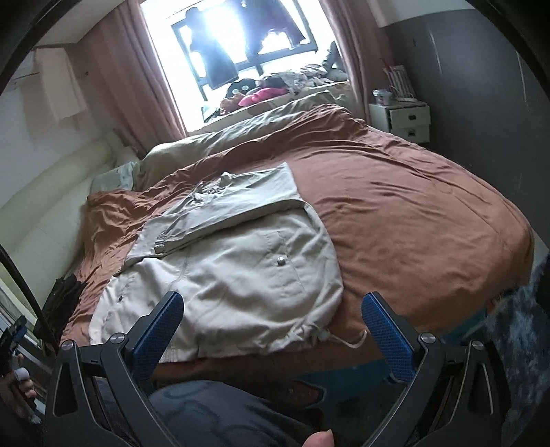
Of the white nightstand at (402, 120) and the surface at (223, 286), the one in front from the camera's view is the surface at (223, 286).
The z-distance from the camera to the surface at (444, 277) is 0.264 m.
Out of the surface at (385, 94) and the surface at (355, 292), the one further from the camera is the surface at (385, 94).
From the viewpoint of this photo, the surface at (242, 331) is 0.302 m away.
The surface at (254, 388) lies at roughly 0.313 m from the camera.
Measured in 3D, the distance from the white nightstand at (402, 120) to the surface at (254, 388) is 1.992 m.
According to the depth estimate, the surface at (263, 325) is 0.302 m from the camera.
